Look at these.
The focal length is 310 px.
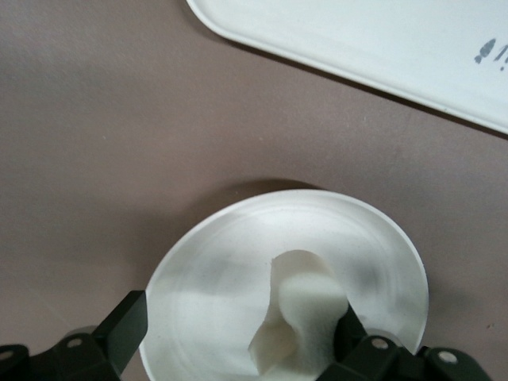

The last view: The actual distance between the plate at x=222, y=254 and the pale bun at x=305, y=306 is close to 7.2 cm.
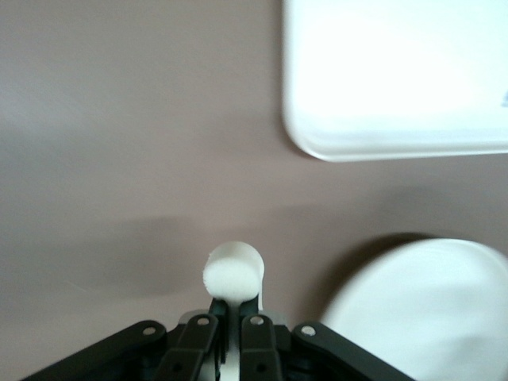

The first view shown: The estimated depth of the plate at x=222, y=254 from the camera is 19.0 cm.
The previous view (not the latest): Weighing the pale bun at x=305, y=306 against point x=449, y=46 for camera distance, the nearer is the pale bun at x=305, y=306.
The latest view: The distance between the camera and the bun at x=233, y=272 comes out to 12.7 cm.
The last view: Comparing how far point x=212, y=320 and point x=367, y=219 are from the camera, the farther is point x=367, y=219.
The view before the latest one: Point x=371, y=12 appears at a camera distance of 17.1 cm.
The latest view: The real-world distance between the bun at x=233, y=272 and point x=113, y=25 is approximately 17.0 cm.
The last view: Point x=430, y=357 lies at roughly 27.8 cm from the camera.
